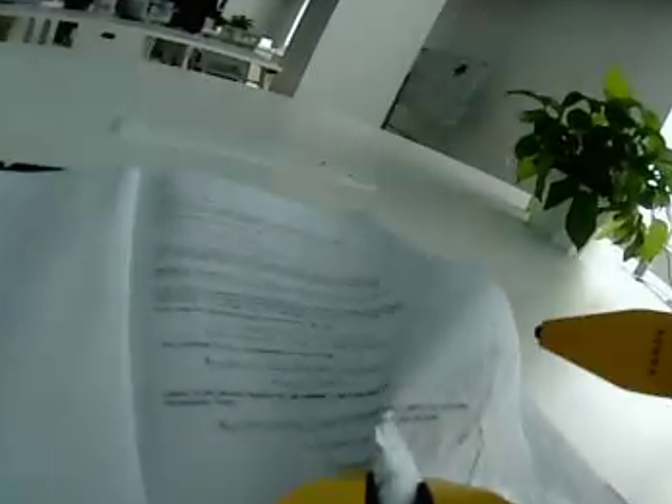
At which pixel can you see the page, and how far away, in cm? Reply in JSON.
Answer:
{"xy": [411, 441], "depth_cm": 13.0}

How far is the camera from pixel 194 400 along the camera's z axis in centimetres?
11.9

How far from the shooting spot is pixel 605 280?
2.075 ft

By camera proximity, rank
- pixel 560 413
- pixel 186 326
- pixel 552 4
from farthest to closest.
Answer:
pixel 552 4 → pixel 560 413 → pixel 186 326

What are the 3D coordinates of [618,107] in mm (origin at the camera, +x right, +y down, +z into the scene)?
(509, -287, 593)

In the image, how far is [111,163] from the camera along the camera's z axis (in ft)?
0.896

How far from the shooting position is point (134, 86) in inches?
20.83

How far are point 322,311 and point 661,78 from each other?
9.194ft

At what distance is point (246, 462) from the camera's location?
10.6 cm

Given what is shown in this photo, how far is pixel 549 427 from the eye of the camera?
17.4 centimetres

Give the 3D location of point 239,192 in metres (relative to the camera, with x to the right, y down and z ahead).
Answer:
(-0.067, -0.041, 0.276)

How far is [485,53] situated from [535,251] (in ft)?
10.317

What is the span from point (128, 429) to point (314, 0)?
10.475 ft

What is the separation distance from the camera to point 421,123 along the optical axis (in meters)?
3.441

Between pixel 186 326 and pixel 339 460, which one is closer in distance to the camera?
pixel 339 460

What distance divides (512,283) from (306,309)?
267 millimetres

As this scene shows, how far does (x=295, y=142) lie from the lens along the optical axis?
53.6 centimetres
